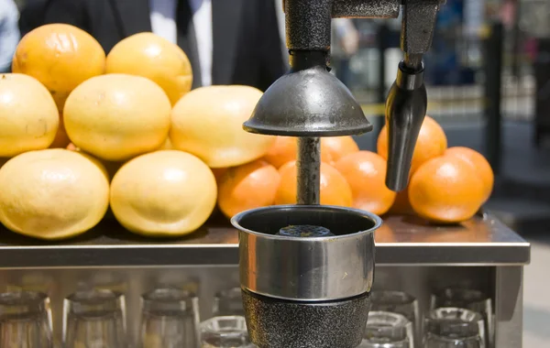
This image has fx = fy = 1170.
Q: Determine whether the grapefruit at pixel (163, 193) is wider than 0.27m.
A: nope
Q: Determine whether the orange fruit at pixel (60, 59) is wider than 0.04m.
A: yep
Q: What's the depth to the metal cup rim? Round it.
A: 1.0m
